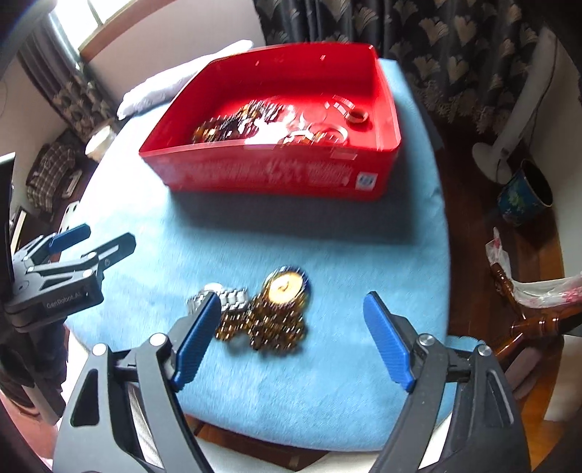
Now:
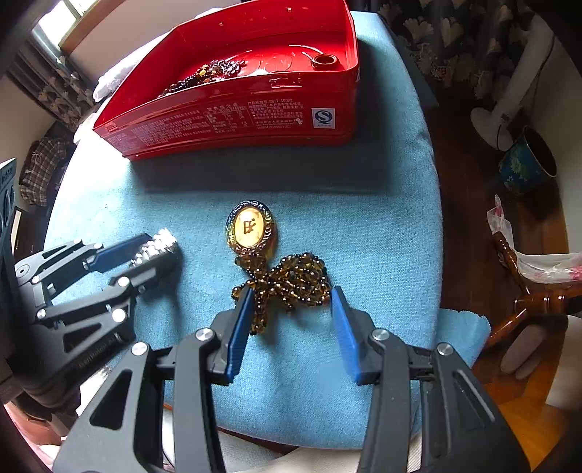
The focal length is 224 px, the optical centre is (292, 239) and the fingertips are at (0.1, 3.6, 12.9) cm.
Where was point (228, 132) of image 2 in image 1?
[280, 183]
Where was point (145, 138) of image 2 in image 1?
[195, 174]
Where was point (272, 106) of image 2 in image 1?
[327, 168]
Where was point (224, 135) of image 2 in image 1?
[276, 185]
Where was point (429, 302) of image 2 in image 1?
[440, 328]
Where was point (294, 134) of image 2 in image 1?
[337, 189]
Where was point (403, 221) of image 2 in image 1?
[422, 265]
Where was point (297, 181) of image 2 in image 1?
[340, 231]
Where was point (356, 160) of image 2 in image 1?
[386, 215]
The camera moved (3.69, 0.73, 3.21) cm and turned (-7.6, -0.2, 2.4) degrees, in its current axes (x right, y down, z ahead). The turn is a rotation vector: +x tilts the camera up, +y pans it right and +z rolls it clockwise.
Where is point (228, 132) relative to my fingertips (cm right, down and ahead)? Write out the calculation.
Match in image 1: (280, 183)
Lens distortion: too large to triangulate
Depth ≈ 15.1 cm
Right of the camera ≈ -4.8 cm
Down from the camera ≈ -8.1 cm
Offset = (right, down, depth) - fingertips = (-4.8, -8.1, 15.1) - (0.1, 3.6, 12.9) = (-4.9, -11.7, 2.2) cm
Would the fingertips close on that exact spot? no
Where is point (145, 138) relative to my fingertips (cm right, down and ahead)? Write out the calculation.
Match in image 1: (195, 174)
Lens distortion: too large to triangulate
Depth ≈ 15.5 cm
Right of the camera ≈ -13.3 cm
Down from the camera ≈ -9.1 cm
Offset = (right, down, depth) - fingertips = (-13.3, -9.1, 15.5) - (0.1, 3.6, 12.9) = (-13.4, -12.7, 2.6) cm
Would the fingertips close on that exact spot? no
